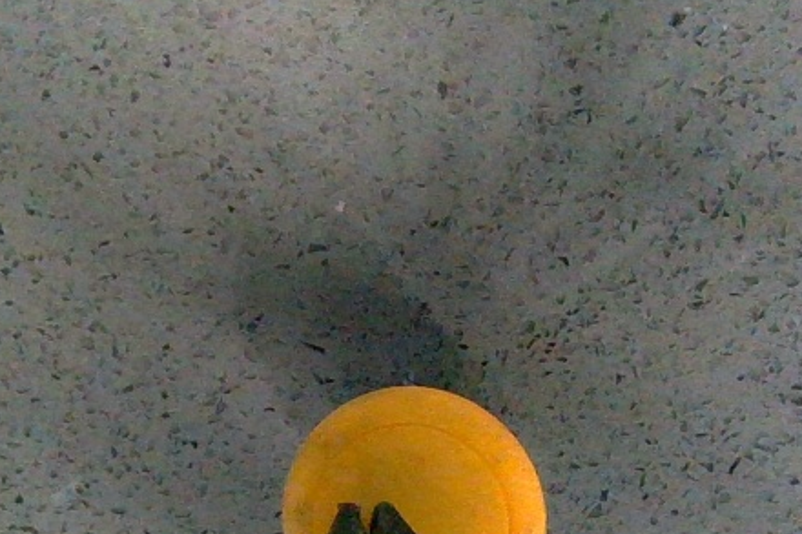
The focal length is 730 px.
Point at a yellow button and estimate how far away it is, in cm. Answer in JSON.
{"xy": [420, 449], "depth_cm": 10.2}
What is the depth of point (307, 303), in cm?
16.6
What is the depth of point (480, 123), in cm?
15.8
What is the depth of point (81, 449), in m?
0.177
